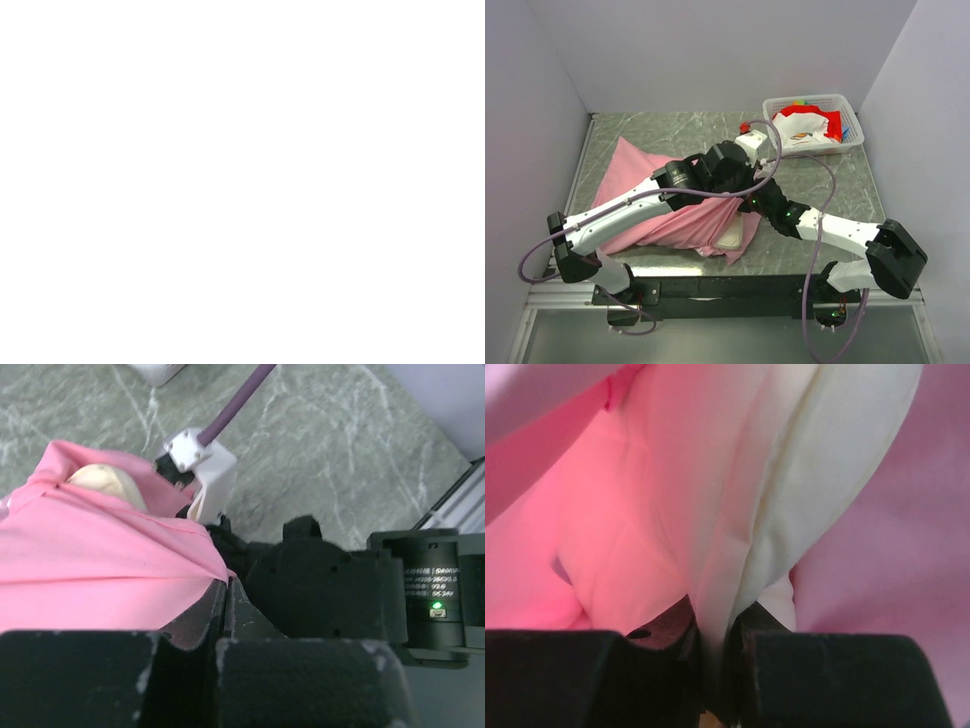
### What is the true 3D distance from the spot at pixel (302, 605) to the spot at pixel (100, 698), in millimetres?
108 mm

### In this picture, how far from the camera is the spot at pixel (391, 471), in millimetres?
507 mm

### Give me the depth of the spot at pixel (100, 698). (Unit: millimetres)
30 mm

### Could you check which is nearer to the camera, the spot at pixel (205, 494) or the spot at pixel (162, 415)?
The spot at pixel (205, 494)

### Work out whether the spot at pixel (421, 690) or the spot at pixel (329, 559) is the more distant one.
The spot at pixel (421, 690)

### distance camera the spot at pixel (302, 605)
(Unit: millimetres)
129 mm

